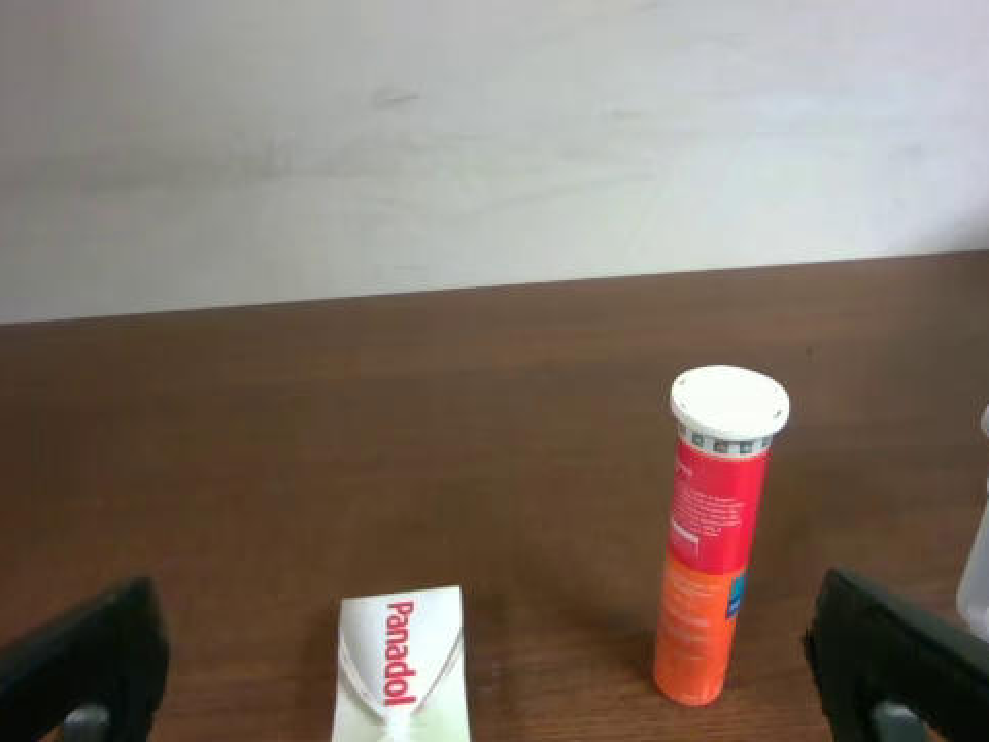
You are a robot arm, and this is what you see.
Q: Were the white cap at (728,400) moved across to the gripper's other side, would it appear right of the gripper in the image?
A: No.
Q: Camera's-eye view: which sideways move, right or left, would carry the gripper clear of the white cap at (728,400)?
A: Left.
